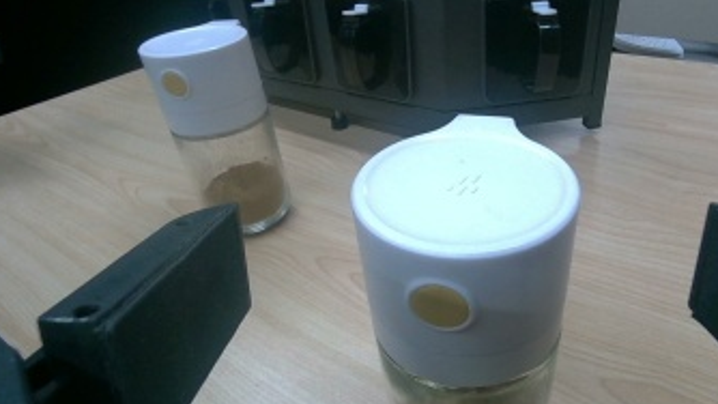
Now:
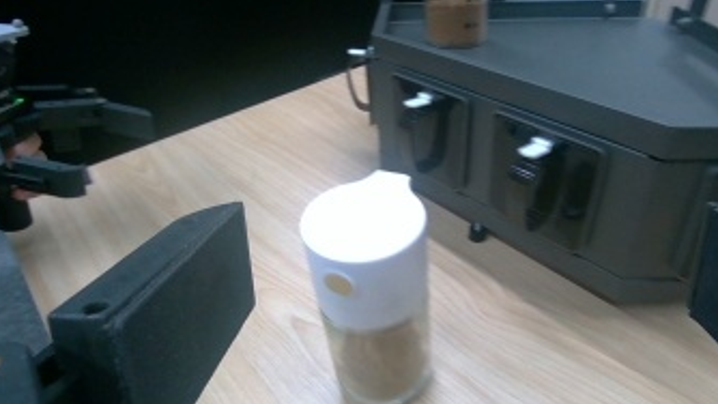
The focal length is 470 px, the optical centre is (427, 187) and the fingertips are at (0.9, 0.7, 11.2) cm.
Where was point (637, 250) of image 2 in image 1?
[450, 81]
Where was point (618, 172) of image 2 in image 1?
[419, 14]
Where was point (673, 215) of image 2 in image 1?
[468, 44]
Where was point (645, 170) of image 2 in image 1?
[437, 4]
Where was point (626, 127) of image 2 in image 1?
out of view
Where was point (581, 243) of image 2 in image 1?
[410, 90]
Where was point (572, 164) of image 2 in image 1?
[394, 25]
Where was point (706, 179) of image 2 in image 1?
[482, 5]
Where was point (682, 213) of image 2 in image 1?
[473, 39]
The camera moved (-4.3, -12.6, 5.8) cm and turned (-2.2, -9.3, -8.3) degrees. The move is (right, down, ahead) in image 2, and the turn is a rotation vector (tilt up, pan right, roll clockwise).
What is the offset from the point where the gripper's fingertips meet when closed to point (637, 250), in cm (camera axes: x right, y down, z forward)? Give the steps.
In image 1: (450, 81)
Lens distortion: small
With the camera's turn undone = (450, 81) rotated by (2.2, 9.3, 8.3) degrees = (545, 69)
Shift in y = 69 - 250 = -181 px
Pixels from centre = 69 - 187 = -118 px
Depth = (focal length · move down - pixels from centre · move ahead) / shift = (470 · (-12.6) - (-118) · 5.8) / (-181) = (-5922 - (-684.4)) / (-181) = -5237.6 / (-181) = 28.9 cm
Right of the camera = (x - centre x) · depth / focal length = (637 - 427) · 28.9 / 470 = 12.9 cm
Down from the camera = (y - centre y) · depth / focal length = (250 - 187) · 28.9 / 470 = 3.9 cm
Offset = (right, down, depth) - fingertips = (12.9, 3.9, 28.9) - (0.9, 0.7, 11.2) = (12.0, 3.2, 17.7) cm
Would closing now pinch that exact spot? no
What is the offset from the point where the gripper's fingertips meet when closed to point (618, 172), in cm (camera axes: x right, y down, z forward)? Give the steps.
In image 1: (419, 14)
Lens distortion: small
With the camera's turn undone = (419, 14) rotated by (2.2, 9.3, 8.3) degrees = (523, -3)
Shift in y = -3 - 172 = -175 px
Pixels from centre = -3 - 187 = -190 px
Depth = (focal length · move down - pixels from centre · move ahead) / shift = (470 · (-12.6) - (-190) · 5.8) / (-175) = (-5922 - (-1102)) / (-175) = -4820 / (-175) = 27.5 cm
Right of the camera = (x - centre x) · depth / focal length = (618 - 427) · 27.5 / 470 = 11.2 cm
Down from the camera = (y - centre y) · depth / focal length = (172 - 187) · 27.5 / 470 = -0.9 cm
Offset = (right, down, depth) - fingertips = (11.2, -0.9, 27.5) - (0.9, 0.7, 11.2) = (10.3, -1.6, 16.3) cm
Would closing now pinch that exact spot? no
